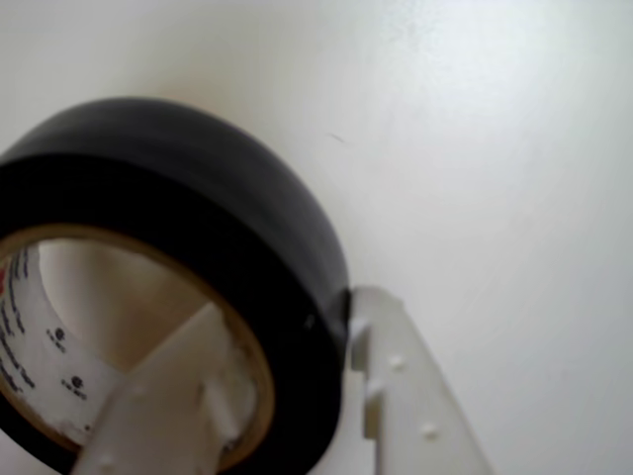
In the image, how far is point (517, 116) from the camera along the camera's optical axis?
104 mm

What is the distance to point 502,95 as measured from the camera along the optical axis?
102mm

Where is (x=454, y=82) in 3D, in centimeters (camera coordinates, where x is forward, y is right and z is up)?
(10.2, 6.1, 6.5)

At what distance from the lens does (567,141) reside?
0.347 feet

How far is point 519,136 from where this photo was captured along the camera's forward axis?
0.349 feet

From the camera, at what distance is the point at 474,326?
133 millimetres

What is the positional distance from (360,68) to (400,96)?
2.0 cm

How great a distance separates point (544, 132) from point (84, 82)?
205mm

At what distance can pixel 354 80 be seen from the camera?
0.103 metres

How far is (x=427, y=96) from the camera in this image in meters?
0.104

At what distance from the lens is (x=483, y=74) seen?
0.329ft

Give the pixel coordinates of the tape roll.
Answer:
[198,189]

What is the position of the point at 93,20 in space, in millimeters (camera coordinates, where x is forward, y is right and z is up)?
(100, -92, 93)
